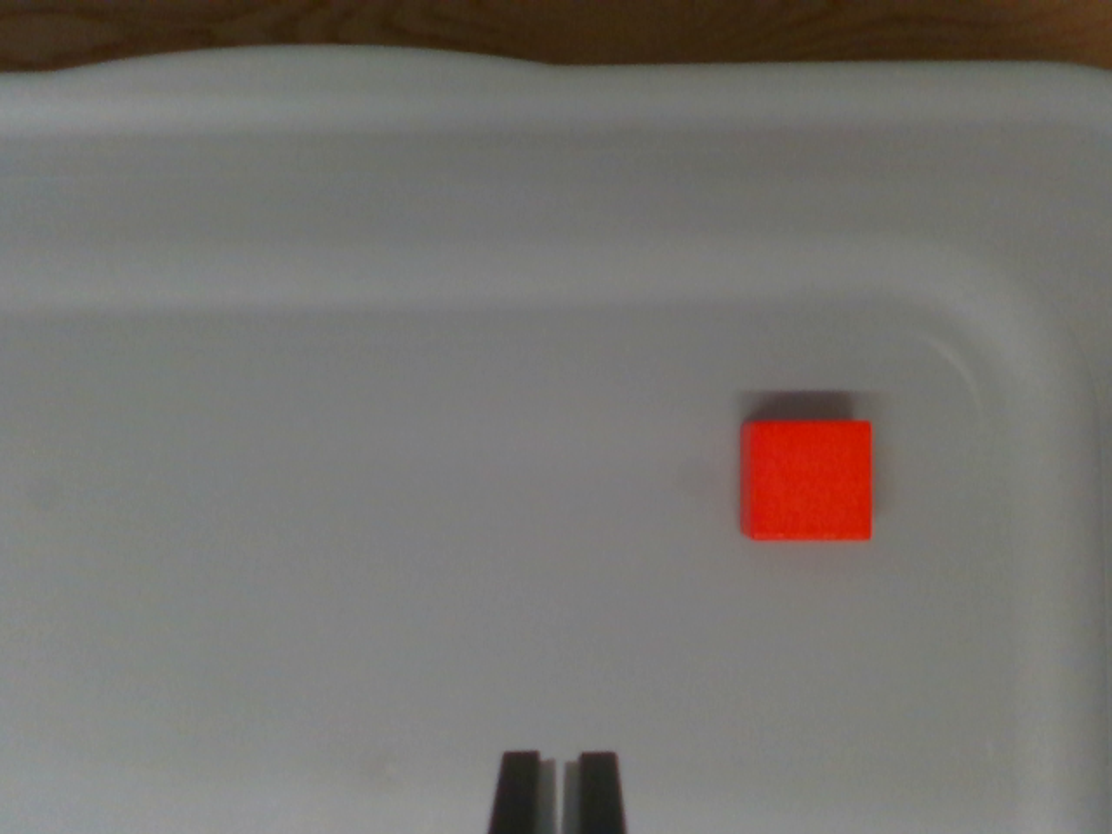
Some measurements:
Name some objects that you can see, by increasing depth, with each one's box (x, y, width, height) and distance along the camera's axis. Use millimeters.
1. red cube: [742, 420, 130, 120], 394 mm
2. white plastic tray: [0, 50, 1112, 784], 410 mm

